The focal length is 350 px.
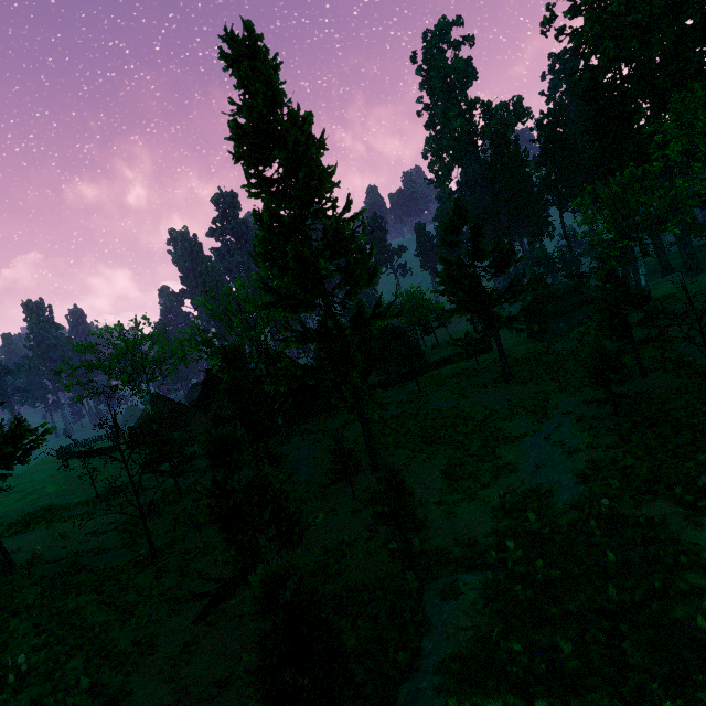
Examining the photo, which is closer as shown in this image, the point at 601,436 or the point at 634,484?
the point at 634,484

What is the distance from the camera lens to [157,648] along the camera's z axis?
10.8 meters

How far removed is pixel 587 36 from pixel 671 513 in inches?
1698

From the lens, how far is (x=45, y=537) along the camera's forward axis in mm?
21078

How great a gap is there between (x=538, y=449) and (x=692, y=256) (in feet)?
112

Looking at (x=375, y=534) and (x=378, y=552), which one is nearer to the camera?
(x=378, y=552)

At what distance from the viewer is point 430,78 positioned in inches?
2630

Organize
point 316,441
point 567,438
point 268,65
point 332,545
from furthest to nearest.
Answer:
point 316,441 > point 268,65 > point 567,438 > point 332,545

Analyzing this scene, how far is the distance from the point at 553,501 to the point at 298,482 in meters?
13.7

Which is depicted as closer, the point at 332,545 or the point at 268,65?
the point at 332,545

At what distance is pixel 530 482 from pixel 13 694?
17.6 m

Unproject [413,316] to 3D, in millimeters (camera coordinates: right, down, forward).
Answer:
(7951, -4888, 46688)

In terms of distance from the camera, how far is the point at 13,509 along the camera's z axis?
102ft

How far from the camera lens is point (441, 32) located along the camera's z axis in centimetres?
6450

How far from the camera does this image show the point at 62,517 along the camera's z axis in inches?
947

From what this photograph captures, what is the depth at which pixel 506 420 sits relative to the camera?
22188 millimetres

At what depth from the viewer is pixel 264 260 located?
712 inches

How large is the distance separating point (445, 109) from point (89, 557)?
3106 inches

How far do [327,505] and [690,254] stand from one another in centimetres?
4293

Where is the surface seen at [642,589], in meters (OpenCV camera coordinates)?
(5.89, 4.81, 7.18)

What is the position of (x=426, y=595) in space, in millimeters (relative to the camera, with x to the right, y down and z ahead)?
(2057, 6790, 9898)

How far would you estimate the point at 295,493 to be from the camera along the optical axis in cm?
2020

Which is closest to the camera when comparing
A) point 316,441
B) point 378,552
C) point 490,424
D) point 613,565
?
point 613,565
